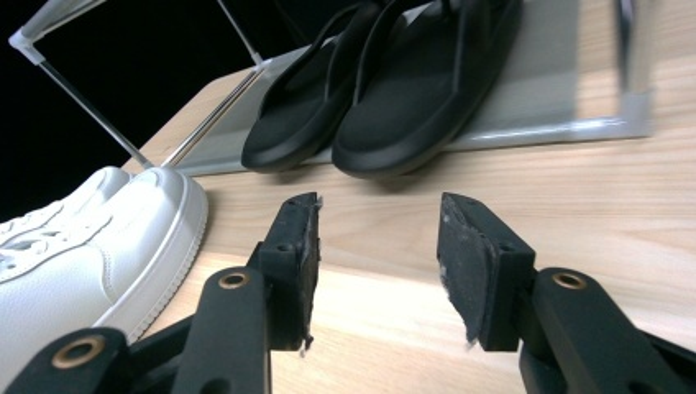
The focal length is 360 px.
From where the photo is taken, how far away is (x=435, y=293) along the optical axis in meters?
0.18

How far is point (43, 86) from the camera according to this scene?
1.00 m

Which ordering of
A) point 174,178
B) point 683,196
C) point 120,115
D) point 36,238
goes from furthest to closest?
point 120,115, point 174,178, point 36,238, point 683,196

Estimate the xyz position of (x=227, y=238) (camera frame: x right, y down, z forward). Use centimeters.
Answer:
(-9.8, 3.3, 29.3)

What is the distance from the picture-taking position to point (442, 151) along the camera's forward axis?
24.3cm

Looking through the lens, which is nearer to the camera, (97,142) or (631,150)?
(631,150)

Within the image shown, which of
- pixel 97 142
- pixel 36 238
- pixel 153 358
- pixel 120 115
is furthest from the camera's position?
pixel 120 115

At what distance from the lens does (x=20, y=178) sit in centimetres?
96.8

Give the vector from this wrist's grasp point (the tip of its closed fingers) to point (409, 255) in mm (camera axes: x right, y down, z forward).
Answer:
(26, 24, 86)

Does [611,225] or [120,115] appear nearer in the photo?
[611,225]

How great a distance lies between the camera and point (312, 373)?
0.18 meters

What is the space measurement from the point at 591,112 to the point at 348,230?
158 mm

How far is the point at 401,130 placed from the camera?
0.701ft

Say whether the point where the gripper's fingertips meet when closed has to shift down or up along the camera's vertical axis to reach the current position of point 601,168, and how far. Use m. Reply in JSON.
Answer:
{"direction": "up", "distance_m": 0.024}

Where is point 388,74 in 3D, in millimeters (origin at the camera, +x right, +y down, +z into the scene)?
(32, -96, 277)

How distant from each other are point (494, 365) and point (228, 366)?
127 millimetres

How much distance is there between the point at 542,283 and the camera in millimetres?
68

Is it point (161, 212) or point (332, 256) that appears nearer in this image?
point (332, 256)

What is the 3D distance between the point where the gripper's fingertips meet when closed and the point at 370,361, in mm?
87

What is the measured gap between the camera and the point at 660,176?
164mm

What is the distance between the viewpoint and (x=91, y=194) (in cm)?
36.1

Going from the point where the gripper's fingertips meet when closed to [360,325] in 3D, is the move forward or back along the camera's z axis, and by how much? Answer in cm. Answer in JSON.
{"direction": "forward", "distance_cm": 7.0}

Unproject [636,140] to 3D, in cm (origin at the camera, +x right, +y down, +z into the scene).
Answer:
(14.9, -3.0, 18.2)

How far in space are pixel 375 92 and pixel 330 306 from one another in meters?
0.16

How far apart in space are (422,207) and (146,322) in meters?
0.21

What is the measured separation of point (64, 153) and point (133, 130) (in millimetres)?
253

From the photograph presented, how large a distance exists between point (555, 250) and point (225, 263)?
0.22 m
